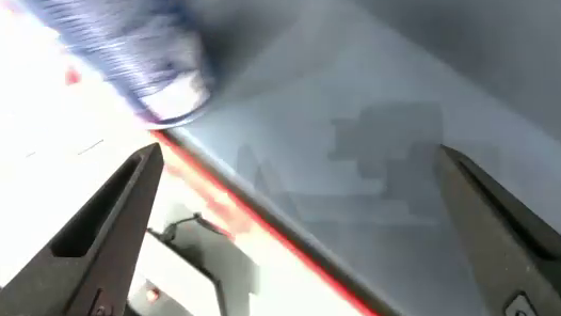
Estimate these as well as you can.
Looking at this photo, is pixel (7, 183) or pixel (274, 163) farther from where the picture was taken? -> pixel (7, 183)
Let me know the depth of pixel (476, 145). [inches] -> 8.7 inches
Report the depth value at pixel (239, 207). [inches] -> 8.5 inches
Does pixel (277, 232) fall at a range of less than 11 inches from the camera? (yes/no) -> yes
